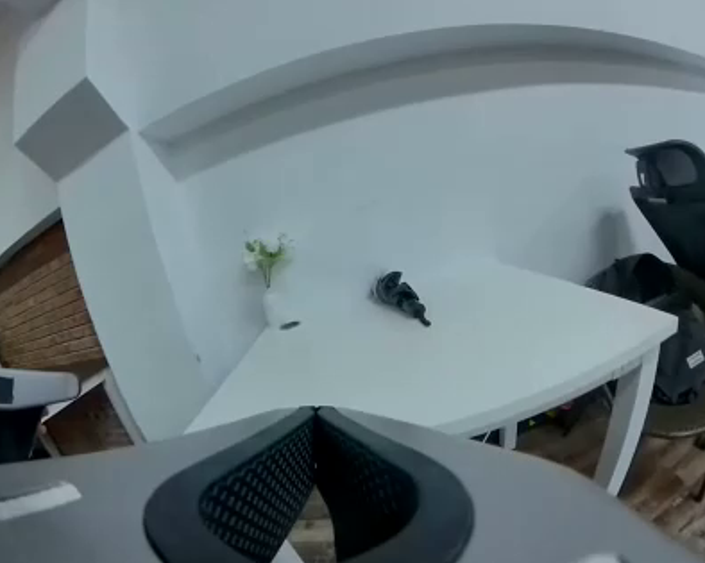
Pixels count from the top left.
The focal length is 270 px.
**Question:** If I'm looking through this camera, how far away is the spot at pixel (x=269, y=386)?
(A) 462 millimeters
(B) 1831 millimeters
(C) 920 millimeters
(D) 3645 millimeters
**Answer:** A

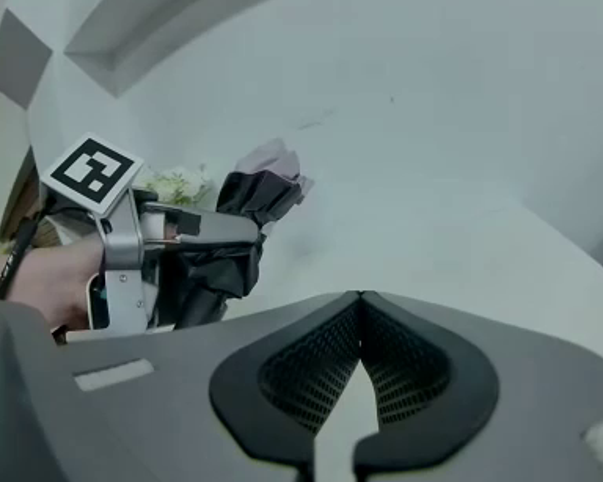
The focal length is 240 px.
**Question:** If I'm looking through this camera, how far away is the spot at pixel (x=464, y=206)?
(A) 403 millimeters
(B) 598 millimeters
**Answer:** A

